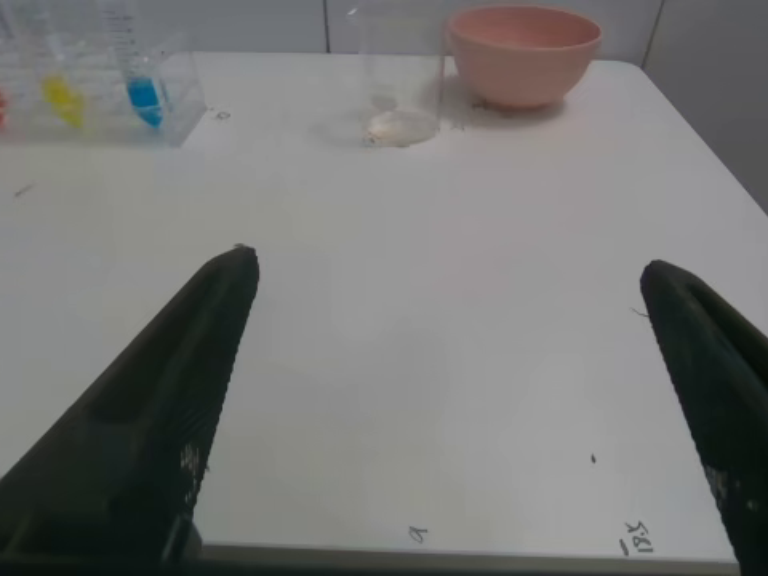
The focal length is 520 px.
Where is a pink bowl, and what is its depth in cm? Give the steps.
Location: (522, 74)
Endpoints: (455, 57), (592, 57)
Size in pixels = 592 - 455 = 137 px
Real size ~ 12.7 cm
Depth = focal length * real size / size in pixels = 520 * 12.7 / 137 = 48.2 cm
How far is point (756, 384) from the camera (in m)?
0.083
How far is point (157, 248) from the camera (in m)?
0.357
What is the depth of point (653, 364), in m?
0.286
